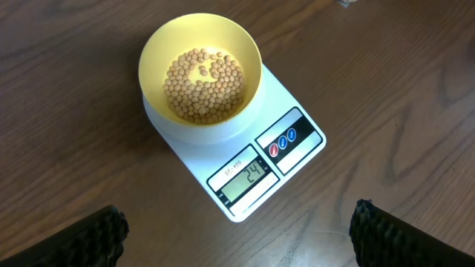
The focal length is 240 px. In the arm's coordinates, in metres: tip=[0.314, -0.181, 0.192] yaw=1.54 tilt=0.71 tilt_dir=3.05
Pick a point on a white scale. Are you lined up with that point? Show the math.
White scale: at (298, 141)
Spot straight below the gripper: (229, 204)
Error right in the image ≈ 0.082 m
Error up in the image ≈ 0.073 m
Image right, in the arm's axes = (cos(yaw), sin(yaw)) = (cos(1.54), sin(1.54)) = (0.031, 1.000)
Image up, in the arm's axes = (-sin(yaw), cos(yaw)) = (-1.000, 0.031)
Move = error right × image right + error up × image up = 0.082 × (0.031, 1.000) + 0.073 × (-1.000, 0.031) = (-0.070, 0.084) m
Target = tip + move = (0.314, -0.181) + (-0.070, 0.084) = (0.244, -0.097) m
Length of the move = √((-0.070)² + 0.084²) = 0.109 m
Lined up (within 0.02 m)? 0.109 ≥ 0.02, so no
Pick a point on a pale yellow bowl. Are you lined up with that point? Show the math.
Pale yellow bowl: at (200, 71)
Spot straight below the gripper: (229, 204)
Error right in the image ≈ -0.036 m
Error up in the image ≈ 0.146 m
Image right, in the arm's axes = (cos(yaw), sin(yaw)) = (cos(1.54), sin(1.54)) = (0.031, 1.000)
Image up, in the arm's axes = (-sin(yaw), cos(yaw)) = (-1.000, 0.031)
Move = error right × image right + error up × image up = -0.036 × (0.031, 1.000) + 0.146 × (-1.000, 0.031) = (-0.147, -0.031) m
Target = tip + move = (0.314, -0.181) + (-0.147, -0.031) = (0.167, -0.212) m
Length of the move = √((-0.147)² + (-0.031)²) = 0.150 m
Lined up (within 0.02 m)? 0.150 ≥ 0.02, so no
